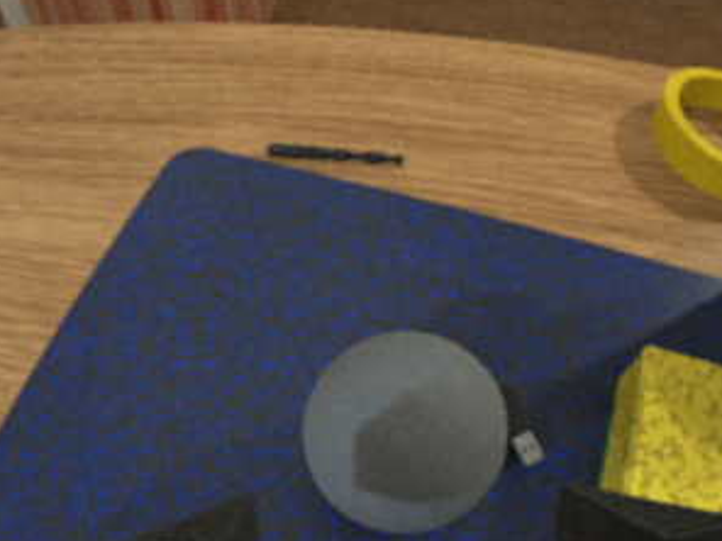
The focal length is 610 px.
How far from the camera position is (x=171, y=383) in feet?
0.785

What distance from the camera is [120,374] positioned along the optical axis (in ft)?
0.790

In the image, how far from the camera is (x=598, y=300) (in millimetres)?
262

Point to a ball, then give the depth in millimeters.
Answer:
(406, 432), 163 millimeters

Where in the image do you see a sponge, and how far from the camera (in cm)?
(708, 447), 18.6 cm

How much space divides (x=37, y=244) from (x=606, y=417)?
27.8 cm

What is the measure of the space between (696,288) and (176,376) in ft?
0.793

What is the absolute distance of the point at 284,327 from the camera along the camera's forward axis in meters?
0.255

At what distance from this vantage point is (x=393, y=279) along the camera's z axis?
269 millimetres

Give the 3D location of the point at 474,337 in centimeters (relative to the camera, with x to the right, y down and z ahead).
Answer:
(4.8, 2.8, 25.3)

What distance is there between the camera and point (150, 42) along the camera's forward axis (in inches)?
14.80

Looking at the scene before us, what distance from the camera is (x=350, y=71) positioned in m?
0.353

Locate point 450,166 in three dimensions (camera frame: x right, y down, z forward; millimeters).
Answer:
(46, -53, 309)

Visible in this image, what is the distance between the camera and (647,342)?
9.84 inches

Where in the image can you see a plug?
(520, 430)
